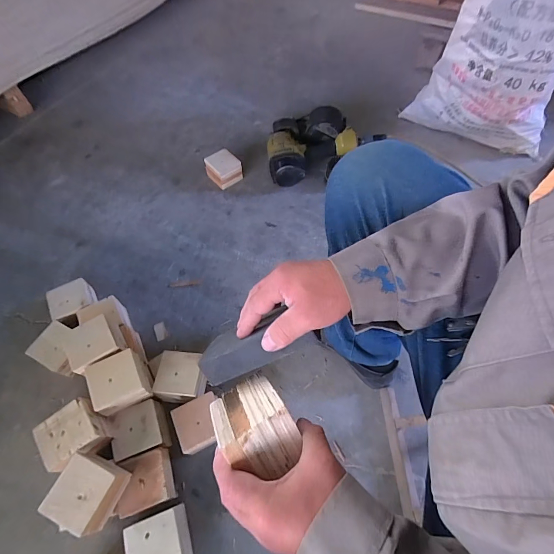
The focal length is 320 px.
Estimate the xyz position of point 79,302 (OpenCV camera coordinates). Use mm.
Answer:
(-495, 64, 803)

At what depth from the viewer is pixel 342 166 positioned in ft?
1.45

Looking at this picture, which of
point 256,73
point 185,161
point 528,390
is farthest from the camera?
point 256,73

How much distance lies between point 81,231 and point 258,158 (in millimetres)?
633

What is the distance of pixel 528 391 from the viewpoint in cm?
20.9

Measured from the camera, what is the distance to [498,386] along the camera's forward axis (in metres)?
0.22

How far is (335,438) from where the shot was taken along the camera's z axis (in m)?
0.69

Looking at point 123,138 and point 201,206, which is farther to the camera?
point 123,138

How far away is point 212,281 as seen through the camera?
91.0cm

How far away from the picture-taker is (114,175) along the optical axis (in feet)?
3.76

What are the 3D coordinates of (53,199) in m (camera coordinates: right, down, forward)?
(-0.773, -0.269, 1.110)

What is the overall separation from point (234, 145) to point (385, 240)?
38.42 inches

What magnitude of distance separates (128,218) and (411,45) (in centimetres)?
136.1

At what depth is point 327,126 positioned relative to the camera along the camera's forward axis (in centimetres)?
106.7

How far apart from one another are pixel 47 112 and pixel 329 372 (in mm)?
1485

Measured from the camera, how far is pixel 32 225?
1.09 m

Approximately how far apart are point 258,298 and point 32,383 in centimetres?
75.8

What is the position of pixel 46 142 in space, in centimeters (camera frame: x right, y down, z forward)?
(-88.1, -51.3, 122.6)

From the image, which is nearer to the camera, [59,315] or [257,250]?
[59,315]

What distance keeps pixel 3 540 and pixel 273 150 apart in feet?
3.75

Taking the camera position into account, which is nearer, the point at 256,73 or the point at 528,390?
the point at 528,390

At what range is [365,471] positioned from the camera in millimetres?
668

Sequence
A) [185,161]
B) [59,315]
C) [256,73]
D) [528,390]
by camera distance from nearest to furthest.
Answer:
[528,390], [59,315], [185,161], [256,73]
